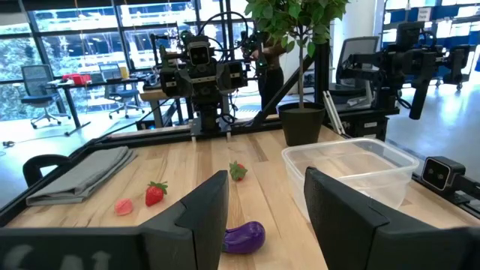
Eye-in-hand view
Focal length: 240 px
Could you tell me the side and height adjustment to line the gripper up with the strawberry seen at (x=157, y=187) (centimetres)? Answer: left: 16.5 cm, down: 18.1 cm
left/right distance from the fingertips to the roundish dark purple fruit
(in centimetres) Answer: left: 0.9 cm
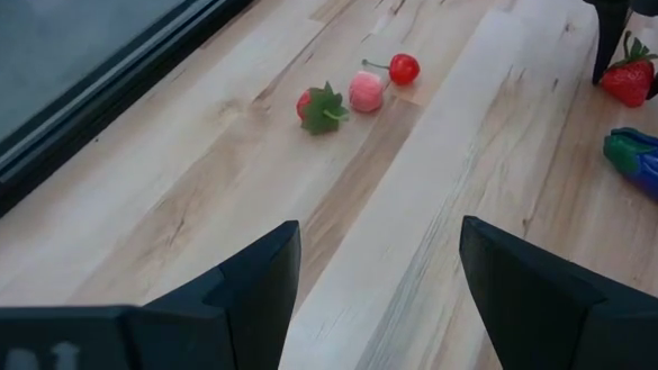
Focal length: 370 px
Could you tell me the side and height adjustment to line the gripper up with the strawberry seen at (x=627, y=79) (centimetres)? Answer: right: 20.0 cm, up: 2.8 cm
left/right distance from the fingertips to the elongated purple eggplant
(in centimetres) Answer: right: 18.2 cm
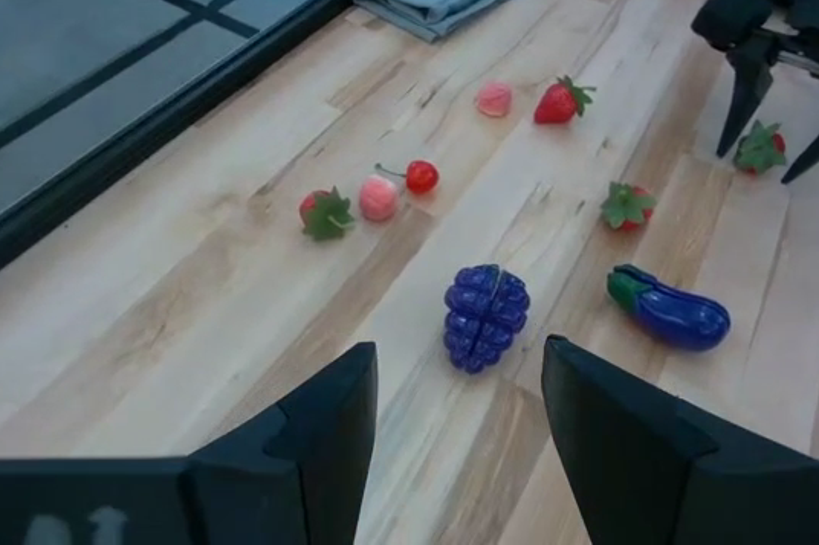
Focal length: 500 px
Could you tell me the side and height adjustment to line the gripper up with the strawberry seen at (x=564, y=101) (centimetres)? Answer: right: 11.5 cm, up: 5.1 cm
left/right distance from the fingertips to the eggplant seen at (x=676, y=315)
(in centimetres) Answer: right: 14.9 cm
